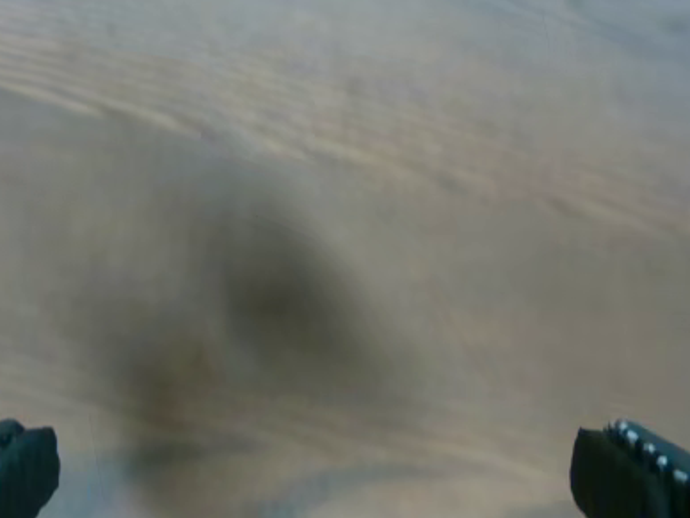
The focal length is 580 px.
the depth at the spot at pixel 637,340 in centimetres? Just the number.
37.3
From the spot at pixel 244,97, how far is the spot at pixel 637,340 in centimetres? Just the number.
30.0
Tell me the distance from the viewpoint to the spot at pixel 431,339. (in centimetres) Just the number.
33.7
